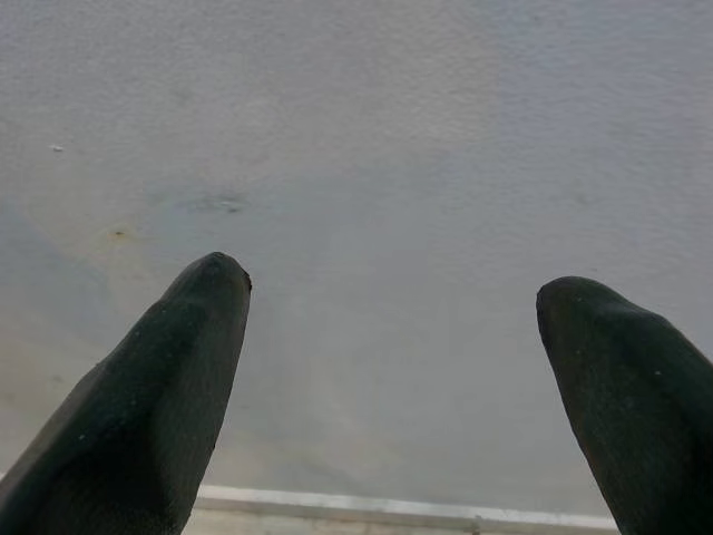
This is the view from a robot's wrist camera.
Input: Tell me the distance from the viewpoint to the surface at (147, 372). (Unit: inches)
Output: approximately 2.4 in
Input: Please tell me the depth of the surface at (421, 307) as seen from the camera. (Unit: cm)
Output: approximately 33.2 cm
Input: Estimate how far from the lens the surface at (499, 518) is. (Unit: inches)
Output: approximately 28.9 in
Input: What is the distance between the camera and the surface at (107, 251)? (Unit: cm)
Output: approximately 30.4 cm
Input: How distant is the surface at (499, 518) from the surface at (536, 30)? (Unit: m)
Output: approximately 0.762 m
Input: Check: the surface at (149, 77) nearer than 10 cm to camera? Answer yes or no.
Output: no
